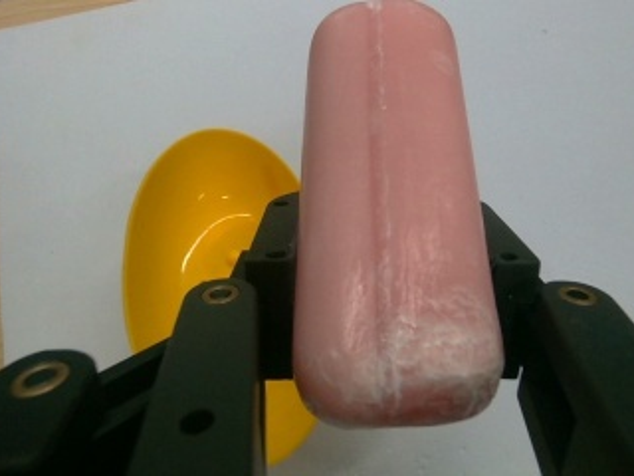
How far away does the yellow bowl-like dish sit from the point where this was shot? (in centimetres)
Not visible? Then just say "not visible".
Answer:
about 18.4 cm
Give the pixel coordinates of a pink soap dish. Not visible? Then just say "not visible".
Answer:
not visible
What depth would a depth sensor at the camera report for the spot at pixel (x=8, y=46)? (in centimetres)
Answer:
about 28.7 cm
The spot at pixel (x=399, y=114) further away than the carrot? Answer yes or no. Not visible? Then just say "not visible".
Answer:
not visible
